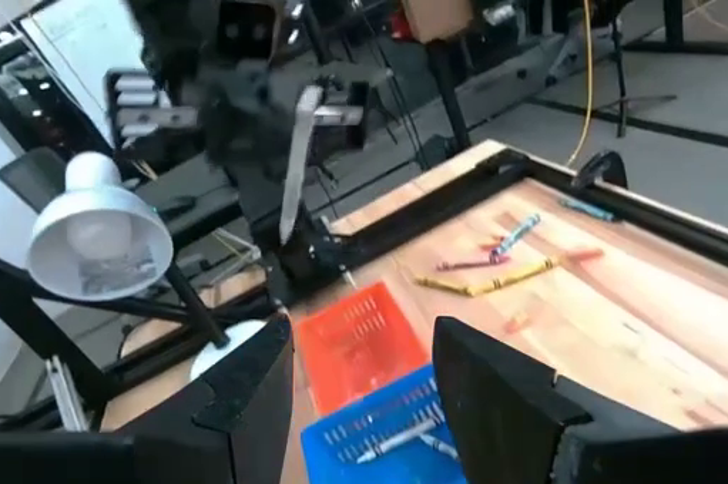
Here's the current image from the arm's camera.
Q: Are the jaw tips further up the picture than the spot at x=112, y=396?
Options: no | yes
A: yes
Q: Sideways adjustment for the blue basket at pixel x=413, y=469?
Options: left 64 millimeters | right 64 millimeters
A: right 64 millimeters
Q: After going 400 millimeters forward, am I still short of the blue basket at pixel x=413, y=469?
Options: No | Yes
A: No
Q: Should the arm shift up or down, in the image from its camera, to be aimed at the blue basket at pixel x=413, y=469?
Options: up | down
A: down
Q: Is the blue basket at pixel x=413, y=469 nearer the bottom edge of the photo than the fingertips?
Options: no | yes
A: yes
